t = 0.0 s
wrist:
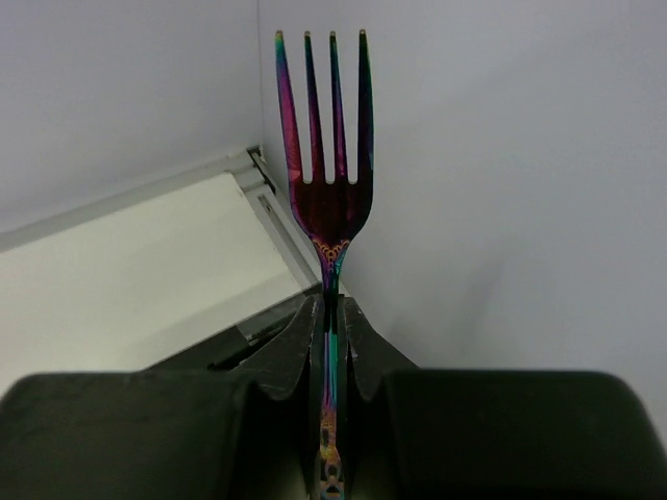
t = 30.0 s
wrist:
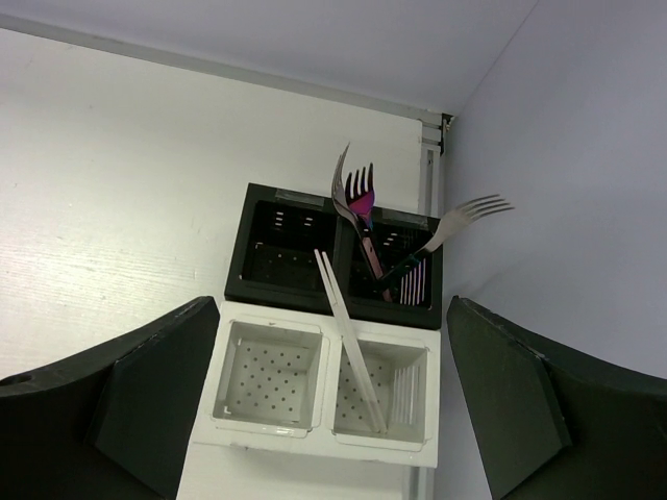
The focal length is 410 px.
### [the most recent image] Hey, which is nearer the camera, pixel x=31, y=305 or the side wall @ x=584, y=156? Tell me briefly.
The side wall @ x=584, y=156, it seems.

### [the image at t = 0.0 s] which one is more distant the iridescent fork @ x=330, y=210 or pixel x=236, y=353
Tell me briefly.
Pixel x=236, y=353, it's more distant.

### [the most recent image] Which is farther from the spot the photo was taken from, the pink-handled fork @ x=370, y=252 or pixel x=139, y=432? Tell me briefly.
Farther: the pink-handled fork @ x=370, y=252

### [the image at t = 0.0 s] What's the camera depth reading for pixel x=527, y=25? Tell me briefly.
About 17.2 centimeters from the camera.

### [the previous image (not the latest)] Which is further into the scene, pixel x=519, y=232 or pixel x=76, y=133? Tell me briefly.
Pixel x=76, y=133 is the farther one.

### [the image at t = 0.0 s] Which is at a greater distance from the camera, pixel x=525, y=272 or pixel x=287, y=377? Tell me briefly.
Pixel x=525, y=272 is the more distant one.

